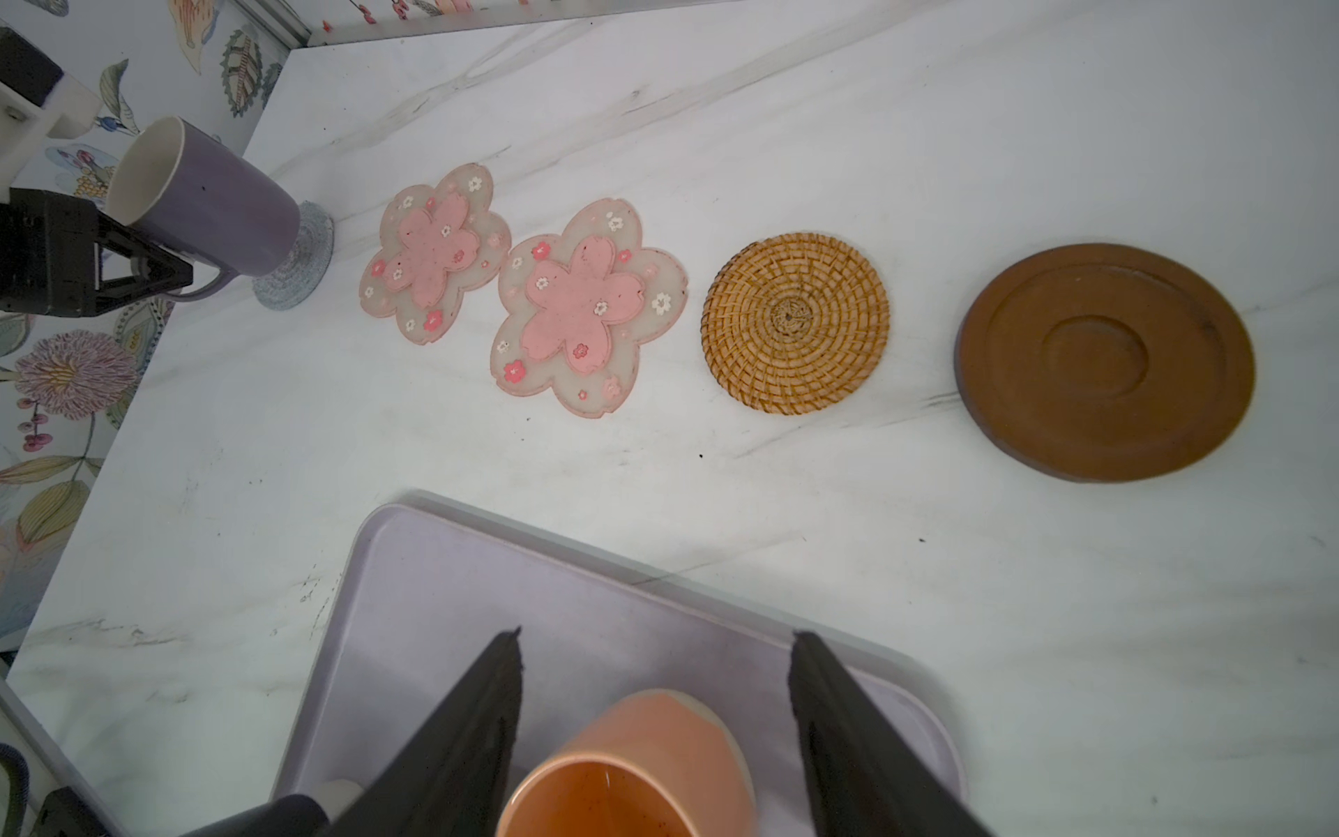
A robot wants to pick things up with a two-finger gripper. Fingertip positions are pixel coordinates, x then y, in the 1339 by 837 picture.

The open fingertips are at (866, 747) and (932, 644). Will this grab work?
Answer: Yes

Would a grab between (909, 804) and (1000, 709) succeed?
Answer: Yes

